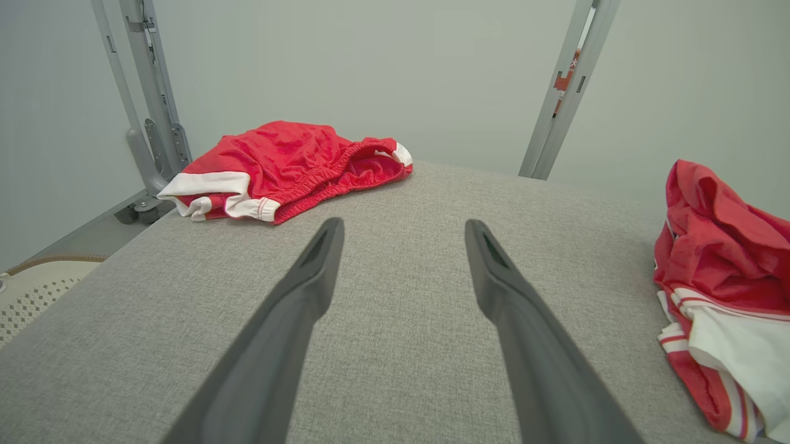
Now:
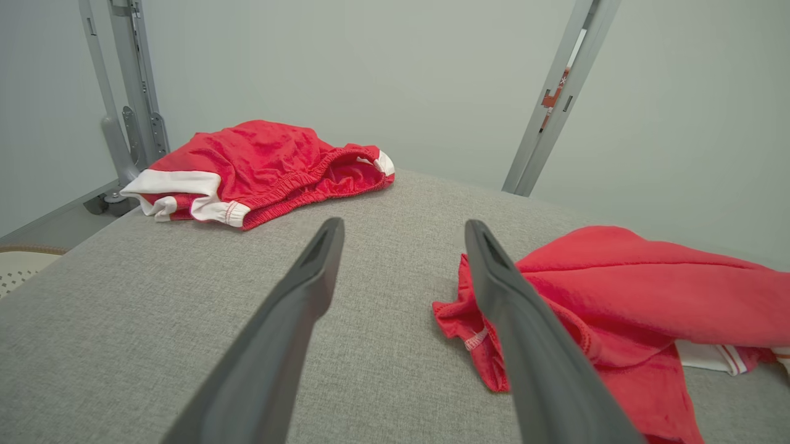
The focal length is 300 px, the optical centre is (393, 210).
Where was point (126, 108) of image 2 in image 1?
[148, 121]
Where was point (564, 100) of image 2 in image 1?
[576, 83]
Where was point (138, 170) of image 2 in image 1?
[164, 178]
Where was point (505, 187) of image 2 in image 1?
[522, 171]
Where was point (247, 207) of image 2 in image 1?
[277, 202]
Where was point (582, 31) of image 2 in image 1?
[592, 10]
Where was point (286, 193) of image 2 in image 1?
[312, 188]
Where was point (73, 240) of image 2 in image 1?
[107, 249]
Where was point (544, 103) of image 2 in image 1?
[557, 86]
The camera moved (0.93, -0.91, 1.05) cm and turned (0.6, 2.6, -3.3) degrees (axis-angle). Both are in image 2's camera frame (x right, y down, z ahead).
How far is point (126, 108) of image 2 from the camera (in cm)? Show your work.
In image 1: (148, 121)
Lens distortion: too large to triangulate
Depth by eye ~ 77.3 cm
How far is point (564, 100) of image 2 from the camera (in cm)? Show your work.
In image 1: (576, 83)
Lens distortion: small
Without the rotation = (576, 83) rotated by (-0.6, -2.6, 3.3) degrees = (564, 100)
Disparity in x = 564 - 564 = 0 px, too small to triangulate
Depth by eye ~ 66.1 cm
